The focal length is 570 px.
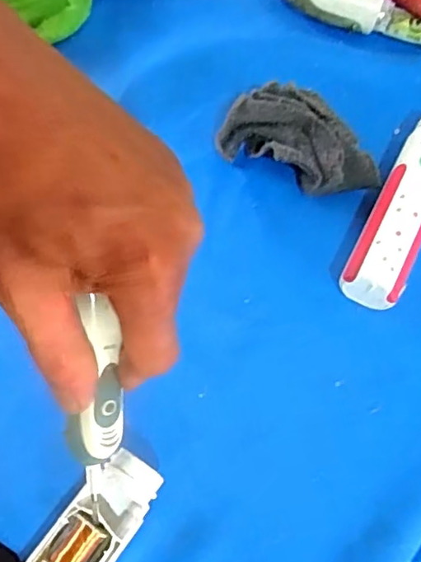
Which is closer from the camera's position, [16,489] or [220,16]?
[16,489]

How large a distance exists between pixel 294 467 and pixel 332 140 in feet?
0.67

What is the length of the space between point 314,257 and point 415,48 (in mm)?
196

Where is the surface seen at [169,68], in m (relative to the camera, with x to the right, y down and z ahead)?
(-0.029, -0.151, 0.422)

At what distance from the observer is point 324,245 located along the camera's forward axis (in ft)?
1.24

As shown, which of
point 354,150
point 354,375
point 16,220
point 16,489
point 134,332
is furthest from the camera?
point 354,150

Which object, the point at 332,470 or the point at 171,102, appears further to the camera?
the point at 171,102

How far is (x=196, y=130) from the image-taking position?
1.336 feet

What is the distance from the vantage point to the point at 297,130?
37.6 cm

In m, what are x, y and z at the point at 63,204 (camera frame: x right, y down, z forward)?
(-0.048, -0.025, 0.190)

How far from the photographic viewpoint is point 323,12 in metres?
0.44

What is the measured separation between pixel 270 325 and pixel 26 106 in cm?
20.1

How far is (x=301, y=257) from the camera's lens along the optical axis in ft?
1.22

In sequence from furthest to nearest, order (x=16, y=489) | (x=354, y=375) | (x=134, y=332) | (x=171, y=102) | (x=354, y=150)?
1. (x=171, y=102)
2. (x=354, y=150)
3. (x=354, y=375)
4. (x=16, y=489)
5. (x=134, y=332)

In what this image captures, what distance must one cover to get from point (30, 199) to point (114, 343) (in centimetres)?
8.4

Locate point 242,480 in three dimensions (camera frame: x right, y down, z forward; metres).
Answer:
(0.017, 0.108, 0.304)

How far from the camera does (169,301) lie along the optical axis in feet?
0.69

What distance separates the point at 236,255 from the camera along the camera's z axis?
1.204 feet

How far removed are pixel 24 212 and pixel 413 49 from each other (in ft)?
1.20

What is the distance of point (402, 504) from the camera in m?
0.30

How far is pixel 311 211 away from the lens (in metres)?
0.39

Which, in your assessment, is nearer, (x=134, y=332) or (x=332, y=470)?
(x=134, y=332)

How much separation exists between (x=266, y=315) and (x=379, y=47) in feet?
0.77
